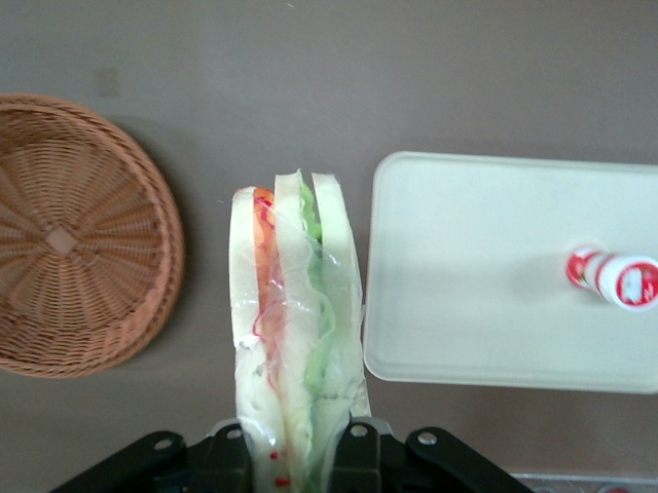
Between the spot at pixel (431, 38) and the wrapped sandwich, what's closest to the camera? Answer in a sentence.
It looks like the wrapped sandwich is nearer.

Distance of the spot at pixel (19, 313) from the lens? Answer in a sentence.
The spot at pixel (19, 313) sits about 46.2cm away.

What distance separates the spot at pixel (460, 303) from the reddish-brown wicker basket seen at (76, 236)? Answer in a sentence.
I'd say 44.2cm.

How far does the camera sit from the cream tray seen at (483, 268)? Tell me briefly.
Roughly 45.7cm.

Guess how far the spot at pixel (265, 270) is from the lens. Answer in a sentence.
Its depth is about 14.2cm.

